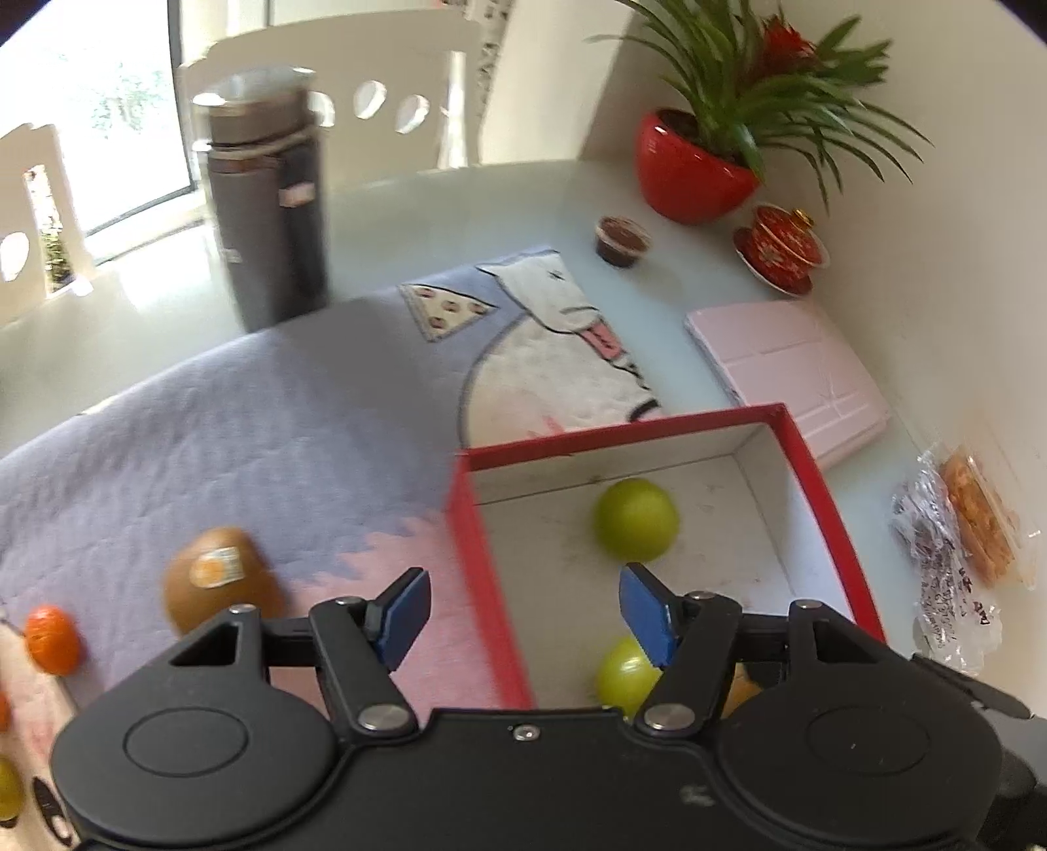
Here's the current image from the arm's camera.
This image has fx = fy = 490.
Operator: Would pulling the kiwi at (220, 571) to the right bring it closer to the centre of the photo?
Robot: Yes.
Operator: If a visual-servo error is the kiwi's pixel position minus the green fruit at (638, 518)'s, does the x part of that error point right or left?
Robot: Left.
Operator: If the photo were flipped vertically, which side would the crinkled plastic bag at (928, 527) be on, left or right?
Robot: Right.
Operator: Sharing only one half of the picture, left or right, which half would mostly leave out the crinkled plastic bag at (928, 527)?
Robot: Left.
